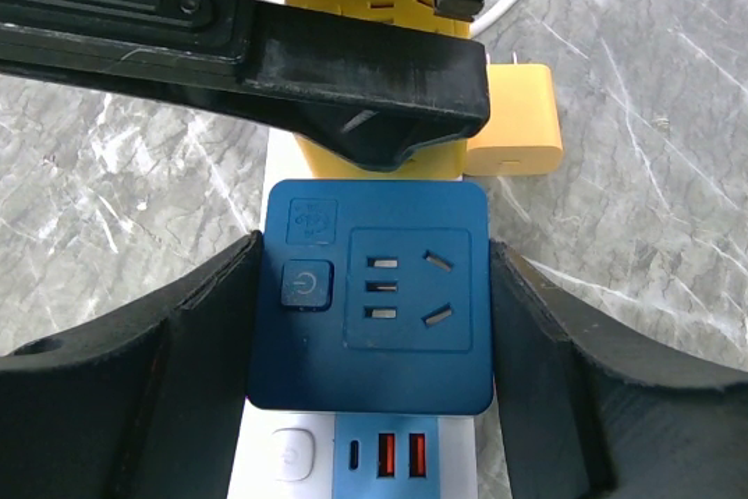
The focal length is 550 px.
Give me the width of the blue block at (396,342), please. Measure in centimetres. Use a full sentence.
The blue block at (396,342) measures 5.7 cm across.
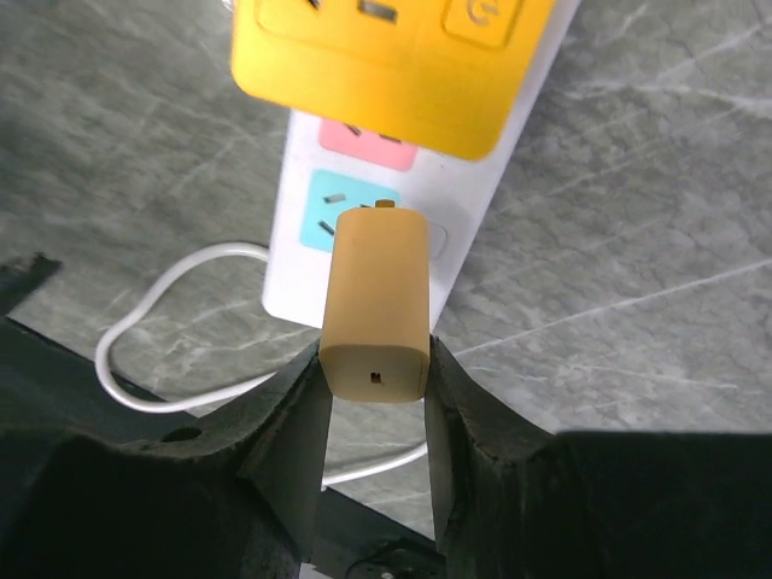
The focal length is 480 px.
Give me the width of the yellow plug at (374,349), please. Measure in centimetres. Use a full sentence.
The yellow plug at (374,349) measures 2.6 cm across.
